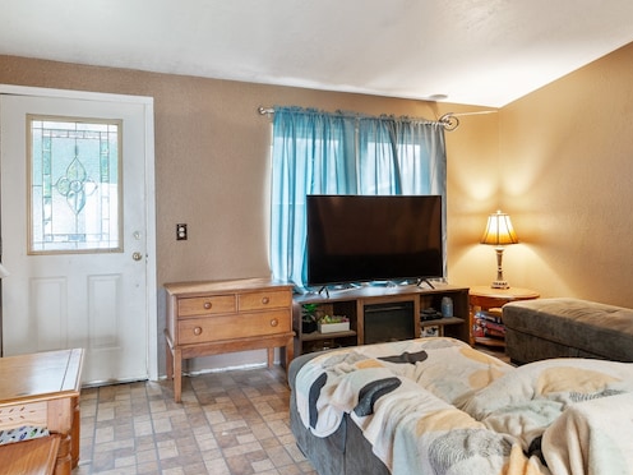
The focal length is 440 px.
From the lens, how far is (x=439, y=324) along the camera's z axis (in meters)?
3.86

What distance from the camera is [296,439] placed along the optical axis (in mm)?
2341

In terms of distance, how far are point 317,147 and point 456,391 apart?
2521mm

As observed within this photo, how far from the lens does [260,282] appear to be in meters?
3.37

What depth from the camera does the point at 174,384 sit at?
3160 millimetres

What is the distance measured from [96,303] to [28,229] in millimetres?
679

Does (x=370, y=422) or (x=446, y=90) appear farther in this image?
(x=446, y=90)

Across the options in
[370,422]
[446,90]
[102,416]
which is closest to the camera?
[370,422]

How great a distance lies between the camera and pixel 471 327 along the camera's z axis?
4002mm

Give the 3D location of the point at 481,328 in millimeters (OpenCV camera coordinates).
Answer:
(1534, 847, 4082)

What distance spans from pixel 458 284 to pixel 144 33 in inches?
134

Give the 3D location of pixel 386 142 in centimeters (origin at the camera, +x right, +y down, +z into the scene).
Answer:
(63, -86, 403)

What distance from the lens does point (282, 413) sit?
2.80 m

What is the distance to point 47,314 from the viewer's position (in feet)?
10.4

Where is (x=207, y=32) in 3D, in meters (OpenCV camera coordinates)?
(-0.67, -1.26, 2.76)

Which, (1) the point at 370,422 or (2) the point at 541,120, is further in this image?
(2) the point at 541,120

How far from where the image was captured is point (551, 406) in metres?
1.33

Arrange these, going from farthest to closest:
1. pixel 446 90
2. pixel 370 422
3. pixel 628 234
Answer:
1. pixel 446 90
2. pixel 628 234
3. pixel 370 422

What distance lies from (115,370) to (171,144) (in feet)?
5.74

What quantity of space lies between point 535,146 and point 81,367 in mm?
4010

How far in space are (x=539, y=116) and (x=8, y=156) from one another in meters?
4.28

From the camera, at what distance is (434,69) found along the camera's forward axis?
3416mm
